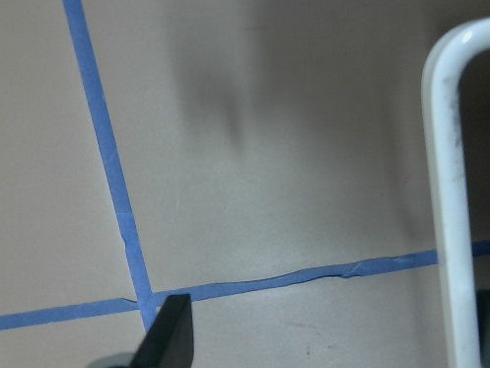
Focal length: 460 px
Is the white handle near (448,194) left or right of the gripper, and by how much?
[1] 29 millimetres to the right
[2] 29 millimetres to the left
1
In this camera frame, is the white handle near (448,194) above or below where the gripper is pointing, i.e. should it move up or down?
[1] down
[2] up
2
